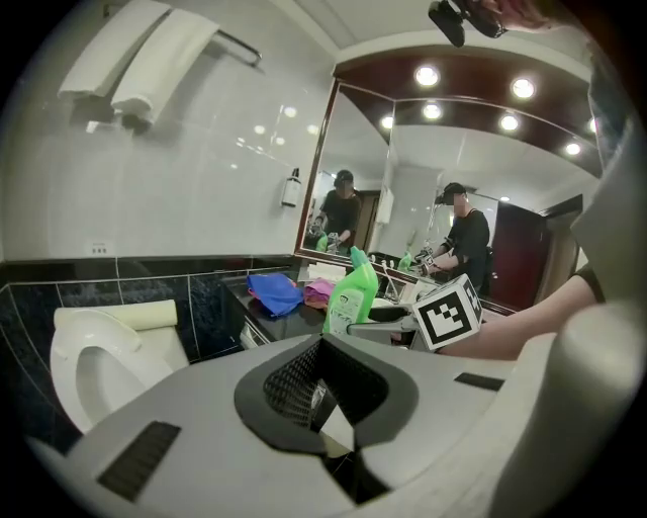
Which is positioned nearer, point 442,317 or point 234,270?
point 442,317

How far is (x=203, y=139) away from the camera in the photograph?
33.1 cm

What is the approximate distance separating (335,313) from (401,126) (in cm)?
145.8

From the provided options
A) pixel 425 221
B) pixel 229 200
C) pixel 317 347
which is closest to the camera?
pixel 317 347

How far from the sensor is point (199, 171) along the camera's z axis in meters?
0.361

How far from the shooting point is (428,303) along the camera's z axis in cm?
15.5

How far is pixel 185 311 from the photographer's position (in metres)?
0.426

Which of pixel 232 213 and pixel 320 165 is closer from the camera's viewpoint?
pixel 232 213

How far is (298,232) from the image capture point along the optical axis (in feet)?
2.493

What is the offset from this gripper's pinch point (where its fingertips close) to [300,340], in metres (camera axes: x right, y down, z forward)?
(-0.021, 0.005, -0.013)

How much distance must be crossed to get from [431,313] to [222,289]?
62.2 cm

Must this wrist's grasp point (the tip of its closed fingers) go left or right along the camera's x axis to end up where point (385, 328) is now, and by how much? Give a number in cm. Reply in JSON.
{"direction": "right", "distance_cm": 9.4}

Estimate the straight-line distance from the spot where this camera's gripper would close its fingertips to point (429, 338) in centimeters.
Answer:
13.8

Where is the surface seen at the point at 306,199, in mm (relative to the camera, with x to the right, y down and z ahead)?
(-61, -276, 732)

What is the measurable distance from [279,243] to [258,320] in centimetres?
39.2

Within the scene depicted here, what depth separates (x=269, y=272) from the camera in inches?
27.10

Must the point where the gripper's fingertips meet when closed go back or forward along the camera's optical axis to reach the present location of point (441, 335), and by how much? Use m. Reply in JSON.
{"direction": "forward", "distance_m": 0.029}

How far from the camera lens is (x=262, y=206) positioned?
1.876 ft

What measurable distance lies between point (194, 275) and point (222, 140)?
1.510 feet

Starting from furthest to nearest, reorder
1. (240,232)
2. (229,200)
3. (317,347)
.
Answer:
(240,232)
(229,200)
(317,347)

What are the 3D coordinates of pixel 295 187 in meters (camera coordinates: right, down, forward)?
(-0.095, -0.276, 0.589)

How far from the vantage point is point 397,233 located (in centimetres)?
190.2

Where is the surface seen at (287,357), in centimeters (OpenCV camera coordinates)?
(-1.8, 5.8, 7.6)

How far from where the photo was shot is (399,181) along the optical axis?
1814 millimetres

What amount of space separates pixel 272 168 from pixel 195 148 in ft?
0.956

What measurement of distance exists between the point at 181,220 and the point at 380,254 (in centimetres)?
210.3

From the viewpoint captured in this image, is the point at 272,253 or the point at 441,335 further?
the point at 272,253
